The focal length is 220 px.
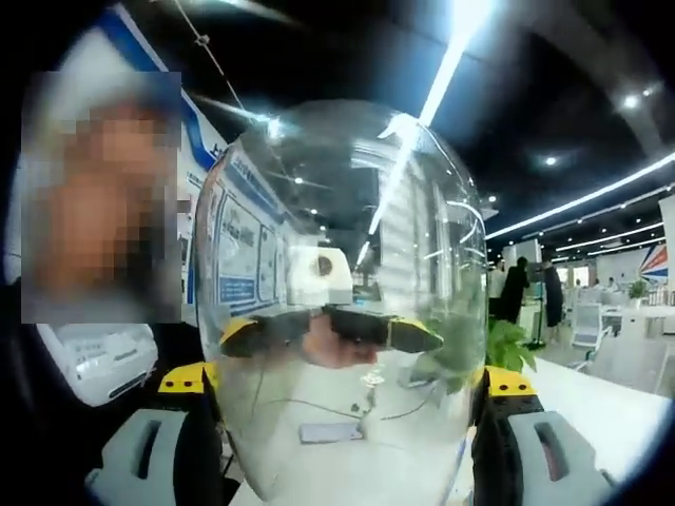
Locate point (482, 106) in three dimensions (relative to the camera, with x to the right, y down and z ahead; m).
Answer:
(1.408, -1.584, 1.573)

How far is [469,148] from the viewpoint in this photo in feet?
7.494

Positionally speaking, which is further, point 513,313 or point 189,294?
point 513,313

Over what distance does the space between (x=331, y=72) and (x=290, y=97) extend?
1.846ft

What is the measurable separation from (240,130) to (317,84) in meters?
1.047

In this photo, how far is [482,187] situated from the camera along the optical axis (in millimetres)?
2994

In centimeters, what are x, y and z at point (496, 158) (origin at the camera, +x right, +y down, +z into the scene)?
(201.9, -136.5, 227.8)

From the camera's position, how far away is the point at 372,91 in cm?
175.2

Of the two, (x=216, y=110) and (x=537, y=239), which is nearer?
(x=216, y=110)

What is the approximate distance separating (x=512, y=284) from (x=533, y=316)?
0.765 metres

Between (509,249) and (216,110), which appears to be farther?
(509,249)

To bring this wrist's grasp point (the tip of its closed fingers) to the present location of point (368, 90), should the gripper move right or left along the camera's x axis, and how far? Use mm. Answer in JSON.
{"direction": "right", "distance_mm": 208}

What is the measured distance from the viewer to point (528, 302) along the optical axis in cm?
297.9

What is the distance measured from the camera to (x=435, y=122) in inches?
80.28

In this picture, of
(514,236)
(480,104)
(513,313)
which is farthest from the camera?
(514,236)

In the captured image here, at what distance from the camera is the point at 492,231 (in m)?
4.243

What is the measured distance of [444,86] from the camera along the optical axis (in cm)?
121.6

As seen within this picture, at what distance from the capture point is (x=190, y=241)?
5.237 feet

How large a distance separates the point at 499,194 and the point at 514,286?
1638mm

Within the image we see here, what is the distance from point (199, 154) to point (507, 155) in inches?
139.20

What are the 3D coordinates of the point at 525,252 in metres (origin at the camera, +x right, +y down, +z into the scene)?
(3.879, -0.153, 3.672)

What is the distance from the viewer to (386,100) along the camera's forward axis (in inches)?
72.42

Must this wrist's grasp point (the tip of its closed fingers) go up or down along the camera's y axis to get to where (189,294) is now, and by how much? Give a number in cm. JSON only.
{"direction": "down", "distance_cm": 25.3}

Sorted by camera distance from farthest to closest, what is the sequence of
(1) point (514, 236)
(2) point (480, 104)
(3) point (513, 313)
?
(1) point (514, 236), (3) point (513, 313), (2) point (480, 104)

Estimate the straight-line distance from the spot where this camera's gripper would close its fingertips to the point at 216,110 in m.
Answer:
2.497

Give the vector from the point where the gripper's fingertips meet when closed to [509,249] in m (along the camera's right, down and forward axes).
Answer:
(3.795, -0.294, 4.047)

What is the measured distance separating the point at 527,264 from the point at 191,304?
4.734 metres
